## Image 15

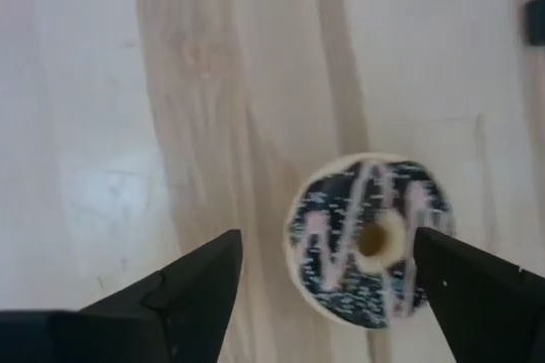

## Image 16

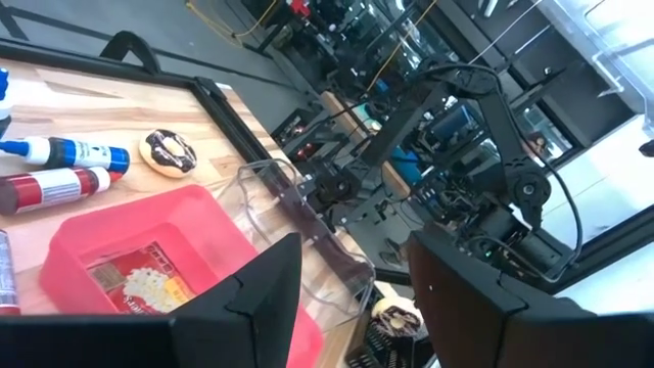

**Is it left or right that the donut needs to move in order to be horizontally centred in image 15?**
left

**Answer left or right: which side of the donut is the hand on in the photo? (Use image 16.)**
right

